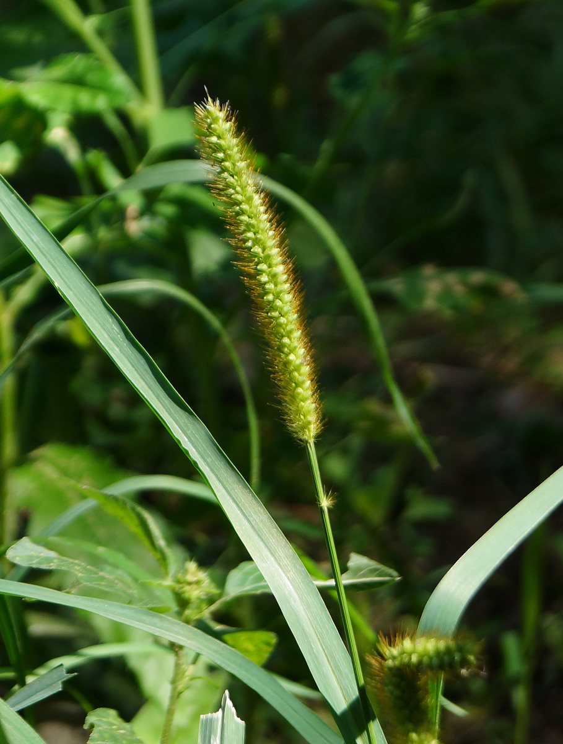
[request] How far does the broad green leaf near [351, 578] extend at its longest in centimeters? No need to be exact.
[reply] 4
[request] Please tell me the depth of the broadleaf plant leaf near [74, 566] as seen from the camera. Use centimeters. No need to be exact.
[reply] 25
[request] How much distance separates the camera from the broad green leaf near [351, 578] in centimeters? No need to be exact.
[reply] 26
